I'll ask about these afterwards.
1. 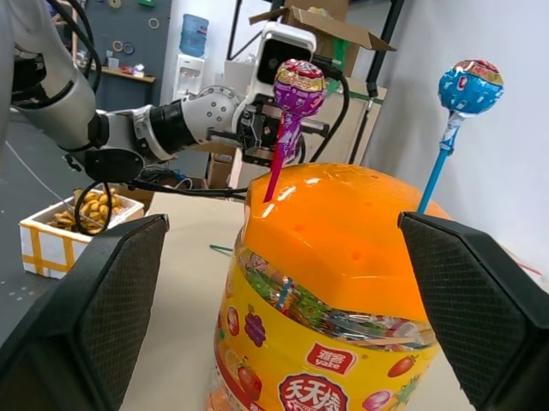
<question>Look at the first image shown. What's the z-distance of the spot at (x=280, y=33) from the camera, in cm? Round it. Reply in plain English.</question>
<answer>The spot at (x=280, y=33) is at a depth of 28 cm.</answer>
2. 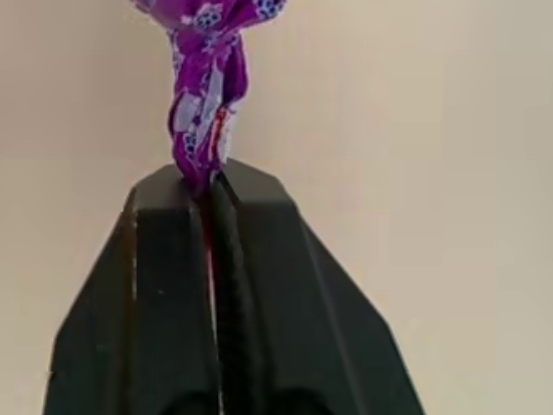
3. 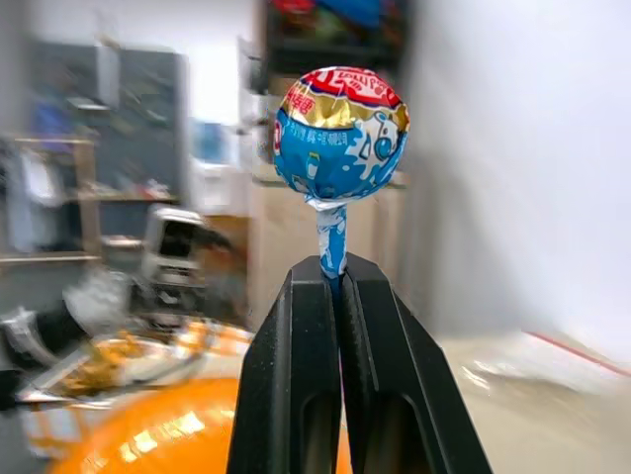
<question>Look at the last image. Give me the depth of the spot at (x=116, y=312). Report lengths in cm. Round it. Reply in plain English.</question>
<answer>Looking through the camera, the spot at (x=116, y=312) is about 40 cm away.</answer>
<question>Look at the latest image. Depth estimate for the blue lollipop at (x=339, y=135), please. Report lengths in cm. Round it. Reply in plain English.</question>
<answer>The depth of the blue lollipop at (x=339, y=135) is 9 cm.</answer>
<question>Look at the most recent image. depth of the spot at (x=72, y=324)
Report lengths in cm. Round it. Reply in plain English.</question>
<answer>The camera's distance to the spot at (x=72, y=324) comes out to 39 cm.</answer>
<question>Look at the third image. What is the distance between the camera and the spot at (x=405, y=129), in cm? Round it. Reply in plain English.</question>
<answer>In camera coordinates, the spot at (x=405, y=129) has a depth of 9 cm.</answer>
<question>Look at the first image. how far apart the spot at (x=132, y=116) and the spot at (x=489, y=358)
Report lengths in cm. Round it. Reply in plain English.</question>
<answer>The distance separating the spot at (x=132, y=116) and the spot at (x=489, y=358) is roughly 41 cm.</answer>
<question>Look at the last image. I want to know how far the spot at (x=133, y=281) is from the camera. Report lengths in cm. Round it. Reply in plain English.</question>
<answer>The distance between the lens and the spot at (x=133, y=281) is 41 cm.</answer>
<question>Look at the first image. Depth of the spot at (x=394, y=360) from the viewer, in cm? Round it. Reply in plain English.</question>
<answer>The spot at (x=394, y=360) sits 17 cm from the camera.</answer>
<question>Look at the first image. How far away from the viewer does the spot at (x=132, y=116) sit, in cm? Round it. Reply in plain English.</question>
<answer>The scene depth at the spot at (x=132, y=116) is 39 cm.</answer>
